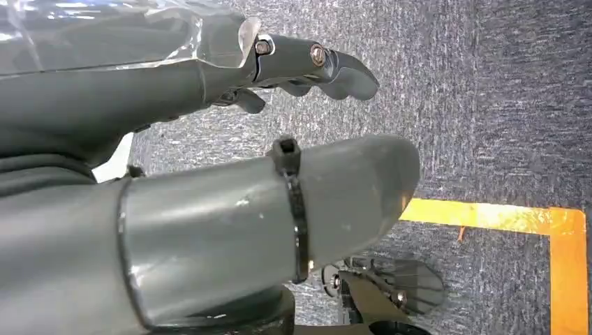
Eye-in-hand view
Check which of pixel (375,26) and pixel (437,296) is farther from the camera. pixel (375,26)
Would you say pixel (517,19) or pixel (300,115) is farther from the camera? pixel (300,115)
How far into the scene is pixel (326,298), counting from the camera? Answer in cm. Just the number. 66.0
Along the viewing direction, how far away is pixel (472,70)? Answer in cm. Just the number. 58.2
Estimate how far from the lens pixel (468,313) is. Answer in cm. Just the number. 52.9
